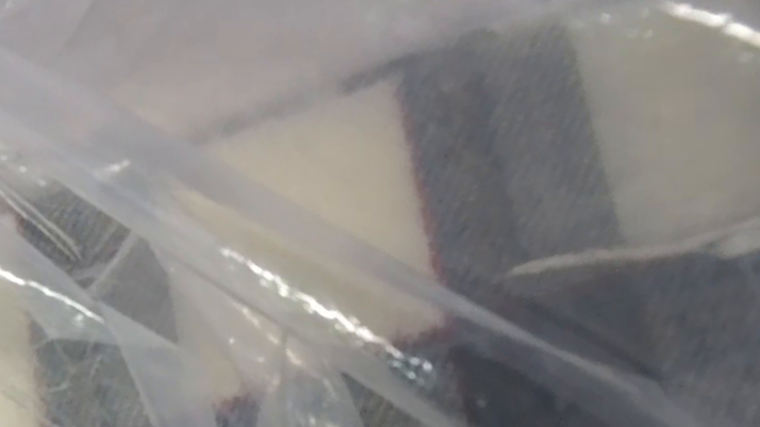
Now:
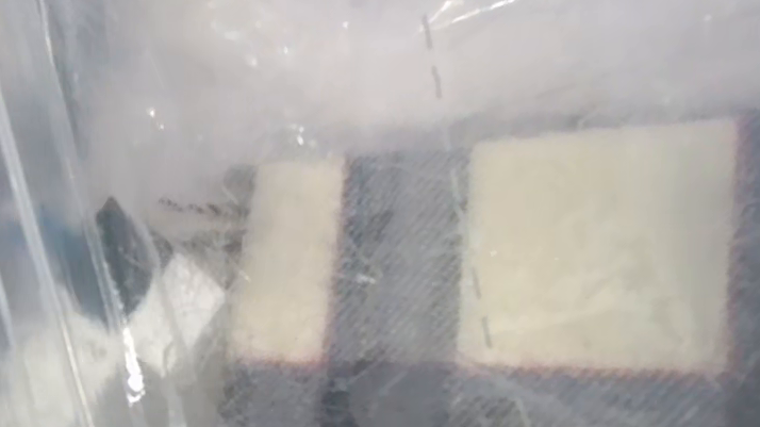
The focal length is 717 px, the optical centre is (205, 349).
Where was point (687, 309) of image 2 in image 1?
[30, 370]
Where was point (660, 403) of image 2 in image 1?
out of view
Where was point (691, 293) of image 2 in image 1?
[30, 354]
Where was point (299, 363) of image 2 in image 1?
out of view
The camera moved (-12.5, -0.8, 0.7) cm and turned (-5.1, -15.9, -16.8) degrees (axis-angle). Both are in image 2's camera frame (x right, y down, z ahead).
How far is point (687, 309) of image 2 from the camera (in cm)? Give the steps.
Match in image 1: (30, 370)
Lens distortion: small
Without the rotation = (30, 370) rotated by (5.1, 15.9, 16.8) degrees = (240, 285)
Parallax in x = 240 − 687 = -447 px
Pixels from centre = 240 − 205 = 35 px
Depth = (focal length × move right − pixels from centre × move ahead) / parallax = (717 × (-12.5) − 35 × 0.7) / (-447) = (-8962.5 − 24.5) / (-447) = -8987 / (-447) = 20.1 cm
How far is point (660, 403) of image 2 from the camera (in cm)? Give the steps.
Match in image 1: out of view, so can't triangulate
Depth ≈ 20.2 cm
